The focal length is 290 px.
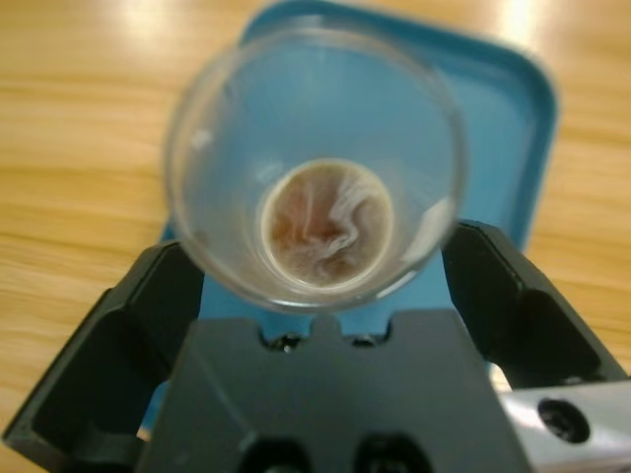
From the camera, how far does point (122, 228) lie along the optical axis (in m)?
0.162

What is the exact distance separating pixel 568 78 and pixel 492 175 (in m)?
0.074

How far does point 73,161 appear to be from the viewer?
0.169 meters

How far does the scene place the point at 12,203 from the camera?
0.553ft

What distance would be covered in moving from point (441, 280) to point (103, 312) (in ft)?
0.448

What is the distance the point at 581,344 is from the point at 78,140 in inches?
9.56

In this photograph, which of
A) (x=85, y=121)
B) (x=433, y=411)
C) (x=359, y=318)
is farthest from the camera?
(x=85, y=121)

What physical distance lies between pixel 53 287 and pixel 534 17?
1.026 ft

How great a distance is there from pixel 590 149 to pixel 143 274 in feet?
0.702

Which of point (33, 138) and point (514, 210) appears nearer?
point (514, 210)

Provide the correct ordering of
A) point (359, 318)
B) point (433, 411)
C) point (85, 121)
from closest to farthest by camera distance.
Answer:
point (433, 411) < point (359, 318) < point (85, 121)

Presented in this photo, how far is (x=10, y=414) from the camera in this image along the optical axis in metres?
0.151

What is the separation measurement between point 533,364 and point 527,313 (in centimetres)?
1.2

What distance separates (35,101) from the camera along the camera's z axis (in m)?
0.176

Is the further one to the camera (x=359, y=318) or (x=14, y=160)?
(x=14, y=160)

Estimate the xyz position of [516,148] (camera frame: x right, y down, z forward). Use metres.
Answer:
(0.101, -0.056, 0.152)

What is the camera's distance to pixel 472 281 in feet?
0.299

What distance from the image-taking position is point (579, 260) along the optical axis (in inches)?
5.76

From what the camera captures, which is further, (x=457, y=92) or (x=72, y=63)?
(x=72, y=63)

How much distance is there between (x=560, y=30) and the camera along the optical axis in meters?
0.161

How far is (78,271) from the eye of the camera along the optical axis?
161 mm

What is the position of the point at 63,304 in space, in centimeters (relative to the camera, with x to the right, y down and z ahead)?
(-14.2, 2.7, 15.9)

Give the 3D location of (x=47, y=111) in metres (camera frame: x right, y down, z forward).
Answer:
(-0.169, -0.088, 0.175)
